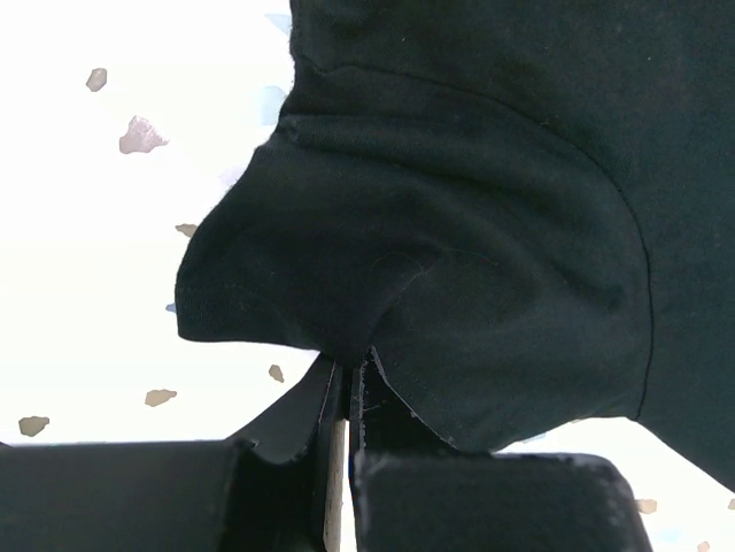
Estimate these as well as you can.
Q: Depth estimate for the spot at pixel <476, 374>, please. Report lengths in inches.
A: 6.7 in
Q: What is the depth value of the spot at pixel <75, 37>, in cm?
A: 12.3 cm
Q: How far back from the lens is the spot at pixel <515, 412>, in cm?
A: 18.0 cm
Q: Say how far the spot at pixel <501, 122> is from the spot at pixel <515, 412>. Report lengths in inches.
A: 4.4 in
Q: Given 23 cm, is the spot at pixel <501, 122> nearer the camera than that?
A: yes
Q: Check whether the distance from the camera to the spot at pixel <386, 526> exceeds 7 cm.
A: no
